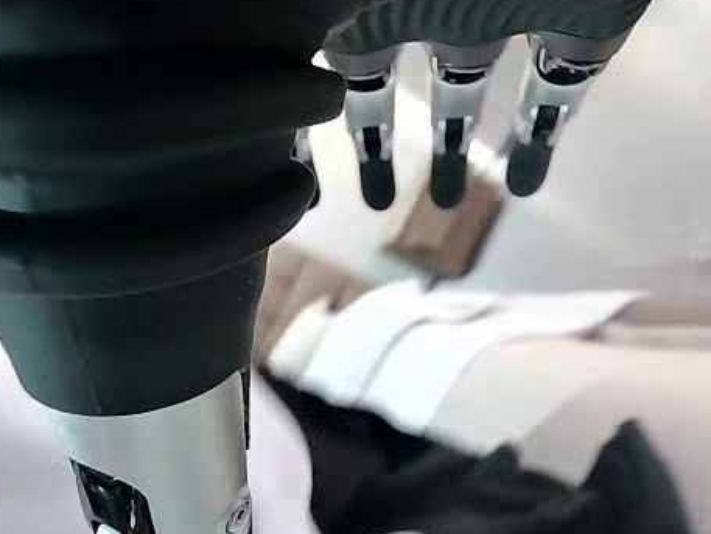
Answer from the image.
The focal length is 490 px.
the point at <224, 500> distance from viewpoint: 0.108 meters.
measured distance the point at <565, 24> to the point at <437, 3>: 0.031 meters.
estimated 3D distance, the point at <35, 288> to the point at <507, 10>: 0.098 meters.
